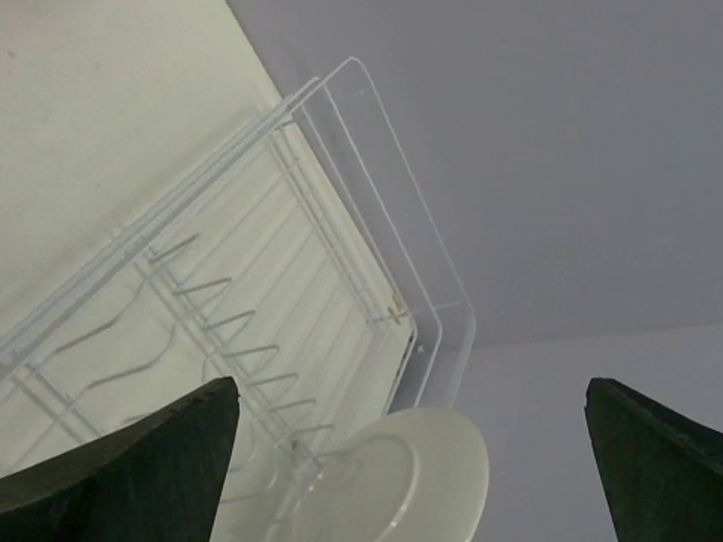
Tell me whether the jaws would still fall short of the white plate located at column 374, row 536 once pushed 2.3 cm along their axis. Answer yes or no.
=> yes
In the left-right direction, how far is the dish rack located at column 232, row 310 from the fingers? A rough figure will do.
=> left by 15 cm
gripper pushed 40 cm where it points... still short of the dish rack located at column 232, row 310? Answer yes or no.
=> no
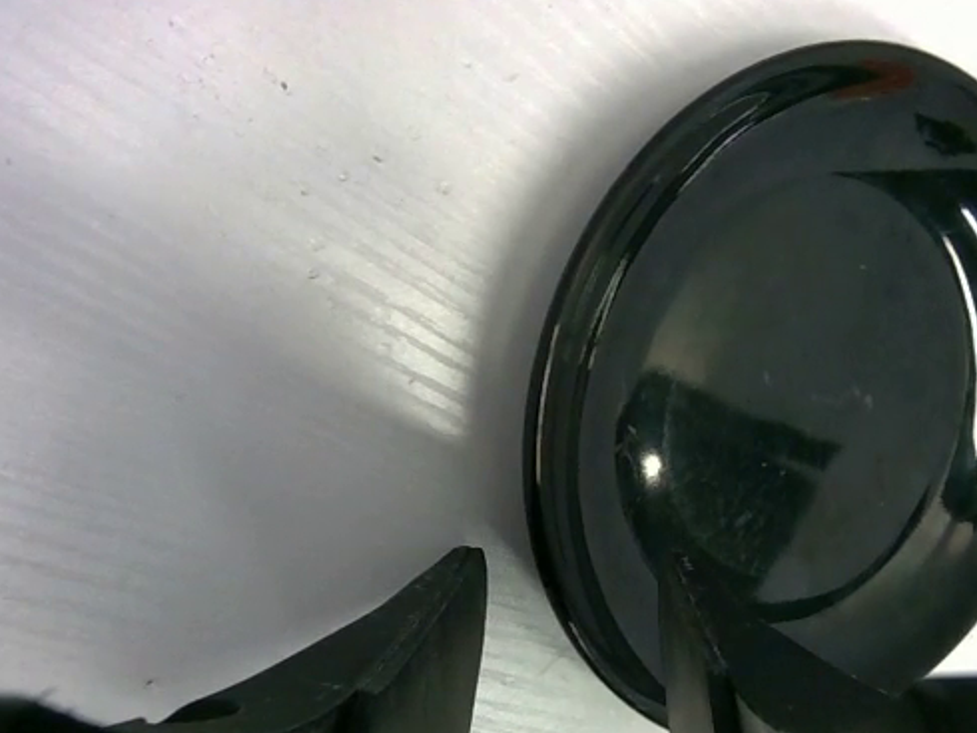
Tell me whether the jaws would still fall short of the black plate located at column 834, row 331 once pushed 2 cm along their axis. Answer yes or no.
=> yes
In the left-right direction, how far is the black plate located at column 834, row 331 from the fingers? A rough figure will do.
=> right by 6 cm
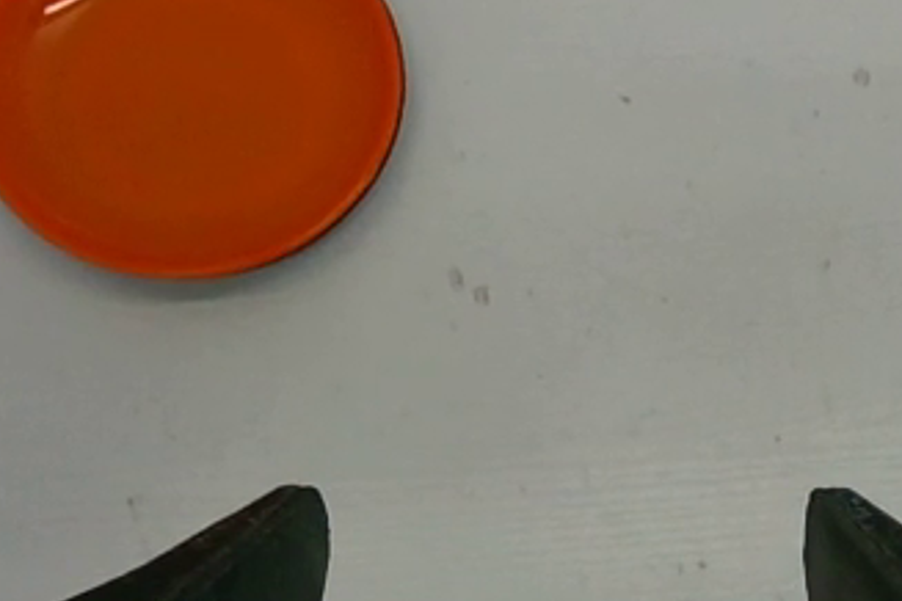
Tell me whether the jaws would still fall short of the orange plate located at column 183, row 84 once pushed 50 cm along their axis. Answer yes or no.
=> no
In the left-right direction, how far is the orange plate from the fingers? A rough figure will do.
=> left by 15 cm
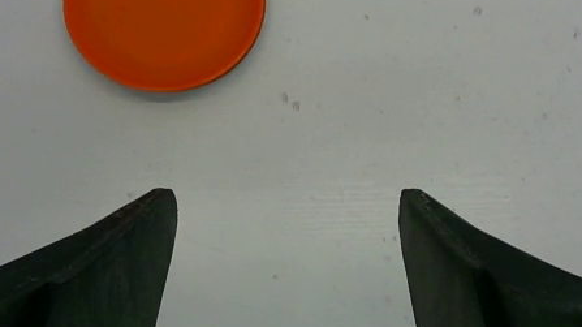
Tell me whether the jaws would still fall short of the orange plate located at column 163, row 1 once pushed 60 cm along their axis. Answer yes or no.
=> no
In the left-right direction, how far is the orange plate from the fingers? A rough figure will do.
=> left by 11 cm
